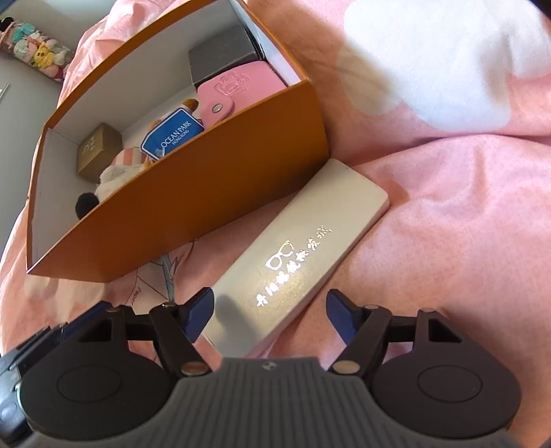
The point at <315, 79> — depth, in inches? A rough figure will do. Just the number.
6

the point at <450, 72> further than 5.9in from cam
No

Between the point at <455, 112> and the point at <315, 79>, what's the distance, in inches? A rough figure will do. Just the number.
4

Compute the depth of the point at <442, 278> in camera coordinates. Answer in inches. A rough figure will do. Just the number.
4

